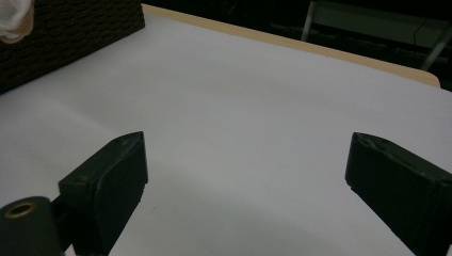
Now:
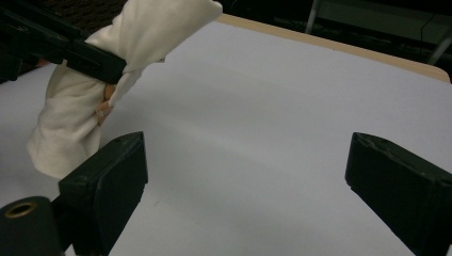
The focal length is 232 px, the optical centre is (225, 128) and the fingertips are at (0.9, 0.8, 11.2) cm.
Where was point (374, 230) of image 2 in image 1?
[370, 232]
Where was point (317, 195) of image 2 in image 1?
[313, 197]
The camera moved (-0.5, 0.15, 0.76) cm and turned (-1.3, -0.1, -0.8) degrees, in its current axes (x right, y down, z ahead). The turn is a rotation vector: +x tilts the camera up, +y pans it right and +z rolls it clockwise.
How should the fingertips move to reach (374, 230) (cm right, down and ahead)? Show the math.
Same point in image 1: (370, 232)
Lens distortion: small
Without the rotation = (370, 232) rotated by (1.3, 0.1, 0.8) degrees = (368, 228)
Parallax in x = 368 − 374 = -6 px, too small to triangulate
Depth by eye ≈ 20.1 cm
Right of the camera ≈ 13.1 cm
Down from the camera ≈ 9.0 cm
From the fingertips = (right, down, depth) − fingertips = (13.1, 9.0, 20.1) − (0.9, 0.8, 11.2) = (12.2, 8.2, 8.9) cm
Is that point where the fingertips would close? no
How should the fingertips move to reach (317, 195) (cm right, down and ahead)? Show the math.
Same point in image 1: (313, 197)
Lens distortion: small
Without the rotation = (313, 197) rotated by (1.3, 0.1, 0.8) degrees = (312, 193)
Parallax in x = 312 − 317 = -5 px, too small to triangulate
Depth by eye ≈ 22.1 cm
Right of the camera = (x − centre x) × depth ÷ focal length = (317 − 225) × 22.1 ÷ 232 = 8.8 cm
Down from the camera = (y − centre y) × depth ÷ focal length = (195 − 128) × 22.1 ÷ 232 = 6.4 cm
From the fingertips = (right, down, depth) − fingertips = (8.8, 6.4, 22.1) − (0.9, 0.8, 11.2) = (7.9, 5.6, 10.9) cm
Is that point where the fingertips would close? no
